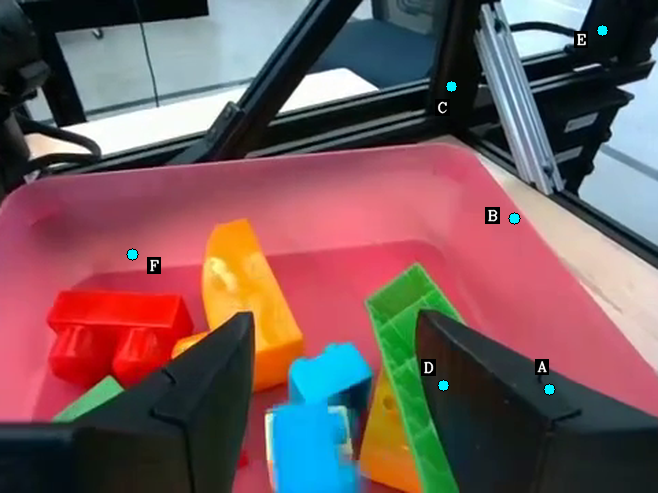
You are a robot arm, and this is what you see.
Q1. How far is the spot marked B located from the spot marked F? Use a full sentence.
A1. A straight line from the spot marked B to the spot marked F would be 8.4 inches long.

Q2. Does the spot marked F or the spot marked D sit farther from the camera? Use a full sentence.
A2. Of the spot marked F and the spot marked D, the more distant from the viewpoint is the spot marked F.

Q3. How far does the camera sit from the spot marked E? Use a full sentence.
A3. The z-distance from the camera to the spot marked E is 19.1 inches.

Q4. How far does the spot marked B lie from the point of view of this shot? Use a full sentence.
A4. The z-distance from the camera to the spot marked B is 8.6 inches.

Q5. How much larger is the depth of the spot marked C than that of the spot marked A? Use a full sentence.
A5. The extra depth of the spot marked C over the spot marked A is 12.3 inches.

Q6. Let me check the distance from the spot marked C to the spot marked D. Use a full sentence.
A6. The spot marked C and the spot marked D sit about 13.5 inches from each other.

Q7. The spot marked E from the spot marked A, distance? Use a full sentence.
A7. The spot marked E and the spot marked A sit about 21.5 inches from each other.

